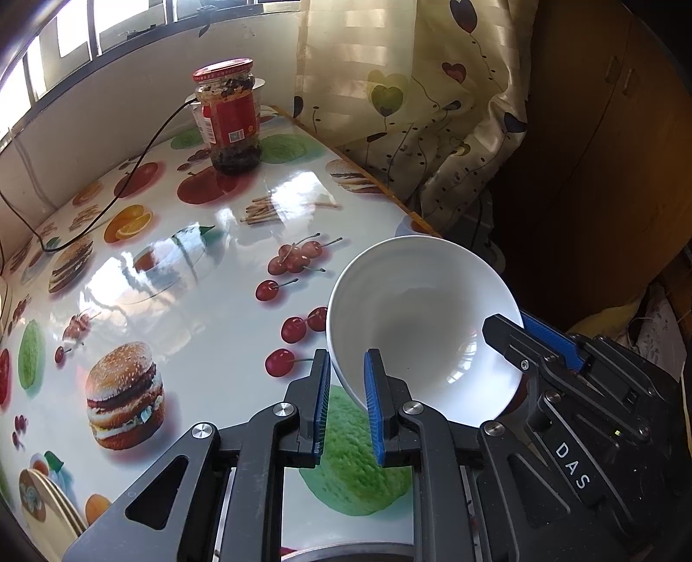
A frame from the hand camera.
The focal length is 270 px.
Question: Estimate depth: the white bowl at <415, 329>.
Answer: 16.1 centimetres.

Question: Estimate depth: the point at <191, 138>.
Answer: 34.0 centimetres.

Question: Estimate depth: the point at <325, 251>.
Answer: 22.0 centimetres.

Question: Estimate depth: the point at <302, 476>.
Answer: 13.3 centimetres.

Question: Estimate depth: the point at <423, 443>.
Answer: 6.3 centimetres.

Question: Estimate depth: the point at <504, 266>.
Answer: 66.7 centimetres.

